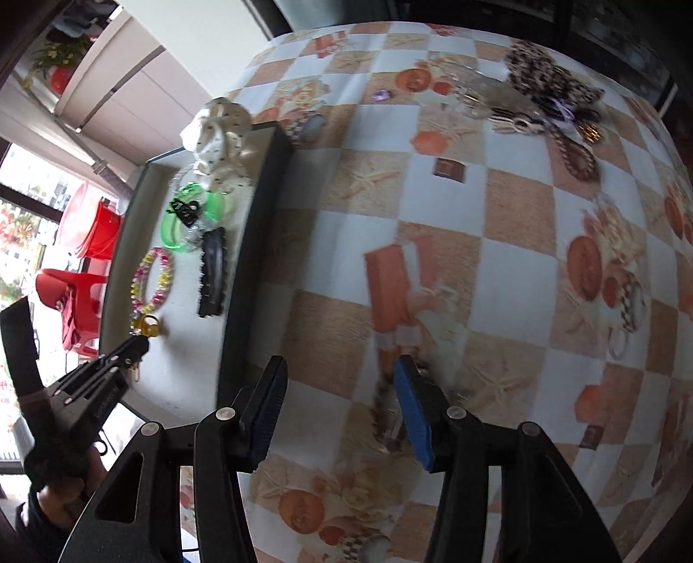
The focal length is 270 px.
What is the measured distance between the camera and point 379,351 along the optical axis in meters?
0.176

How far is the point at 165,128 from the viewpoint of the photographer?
0.822 m

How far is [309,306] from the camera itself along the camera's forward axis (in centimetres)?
19.6

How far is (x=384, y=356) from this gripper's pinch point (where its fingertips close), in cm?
5.4

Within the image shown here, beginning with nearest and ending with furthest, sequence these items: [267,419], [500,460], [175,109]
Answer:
[500,460] < [267,419] < [175,109]

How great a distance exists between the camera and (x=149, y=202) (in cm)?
27.3

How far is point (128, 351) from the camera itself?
0.591 ft

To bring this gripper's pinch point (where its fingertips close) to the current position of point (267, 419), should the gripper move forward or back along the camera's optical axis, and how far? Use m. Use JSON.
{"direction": "back", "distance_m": 0.045}

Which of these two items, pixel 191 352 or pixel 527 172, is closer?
pixel 527 172

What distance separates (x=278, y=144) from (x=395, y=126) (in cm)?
10.7

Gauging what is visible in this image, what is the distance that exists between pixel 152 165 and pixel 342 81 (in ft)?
0.867

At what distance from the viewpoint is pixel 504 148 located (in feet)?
0.565

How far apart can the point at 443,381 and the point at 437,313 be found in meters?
0.046

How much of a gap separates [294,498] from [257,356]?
126 mm

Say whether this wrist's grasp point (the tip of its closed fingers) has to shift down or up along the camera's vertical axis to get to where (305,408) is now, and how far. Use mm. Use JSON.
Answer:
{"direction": "down", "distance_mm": 46}

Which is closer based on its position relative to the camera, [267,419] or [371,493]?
[267,419]

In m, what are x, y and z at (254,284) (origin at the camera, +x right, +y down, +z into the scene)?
(-0.068, -0.009, 0.206)

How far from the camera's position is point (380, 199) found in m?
0.195

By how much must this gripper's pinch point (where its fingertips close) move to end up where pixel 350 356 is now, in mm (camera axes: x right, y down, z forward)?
(6, 6, 52)

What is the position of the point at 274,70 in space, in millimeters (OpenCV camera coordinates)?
(-95, -329, 278)

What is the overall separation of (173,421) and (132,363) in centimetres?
7.2

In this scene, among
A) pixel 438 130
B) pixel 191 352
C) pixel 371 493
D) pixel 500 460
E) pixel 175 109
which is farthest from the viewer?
pixel 175 109

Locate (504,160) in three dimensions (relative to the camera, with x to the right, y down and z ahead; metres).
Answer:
(0.138, -0.113, 0.171)

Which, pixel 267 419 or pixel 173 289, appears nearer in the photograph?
pixel 267 419

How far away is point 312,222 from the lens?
20.8cm

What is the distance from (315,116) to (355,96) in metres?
0.050

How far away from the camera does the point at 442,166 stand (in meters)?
0.186
